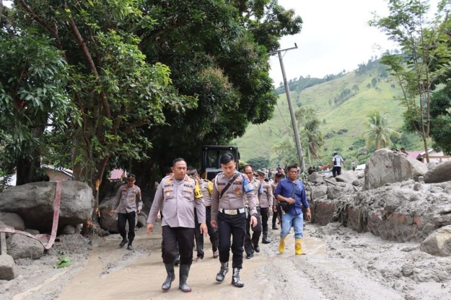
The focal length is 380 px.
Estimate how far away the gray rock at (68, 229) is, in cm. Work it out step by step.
Edges: (62, 230), (75, 230)
Physical size ≈ 31.5 cm
Apparent size = 75 - 62 = 13 px
Depth = focal length * physical size / apparent size = 380 * 31.5 / 13 = 920.8 cm
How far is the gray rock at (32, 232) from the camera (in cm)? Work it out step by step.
Edges: (24, 230), (39, 232)
Physical size ≈ 32.6 cm
Apparent size = sqrt((39 - 24)^2 + (232 - 230)^2) = 15 px
Depth = focal length * physical size / apparent size = 380 * 32.6 / 15 = 825.9 cm
